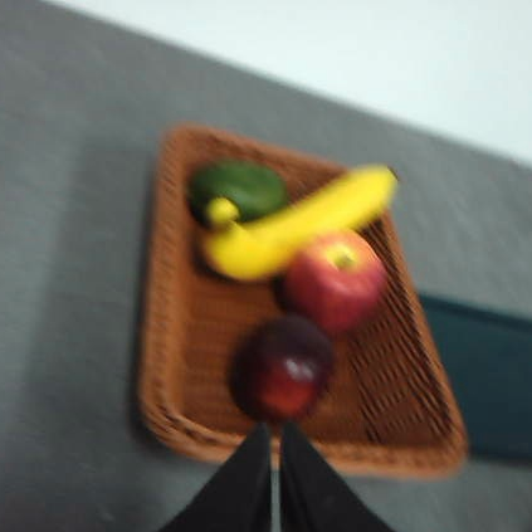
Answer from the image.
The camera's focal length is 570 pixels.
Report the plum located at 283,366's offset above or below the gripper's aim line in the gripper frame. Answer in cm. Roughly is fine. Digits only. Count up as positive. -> -8
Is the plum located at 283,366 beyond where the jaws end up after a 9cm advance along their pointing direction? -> Yes.
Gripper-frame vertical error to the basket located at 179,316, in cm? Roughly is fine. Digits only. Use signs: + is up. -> -6
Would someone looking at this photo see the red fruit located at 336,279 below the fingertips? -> No.
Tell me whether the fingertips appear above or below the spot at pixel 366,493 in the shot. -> Above.
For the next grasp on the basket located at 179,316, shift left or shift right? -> left
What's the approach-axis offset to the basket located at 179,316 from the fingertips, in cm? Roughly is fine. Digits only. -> 22
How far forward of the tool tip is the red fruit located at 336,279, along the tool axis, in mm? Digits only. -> 259
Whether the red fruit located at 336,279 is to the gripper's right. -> Yes.
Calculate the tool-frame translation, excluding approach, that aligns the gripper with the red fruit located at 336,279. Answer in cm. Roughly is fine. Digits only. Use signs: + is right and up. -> 4, -5
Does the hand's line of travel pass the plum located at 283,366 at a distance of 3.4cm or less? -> No.
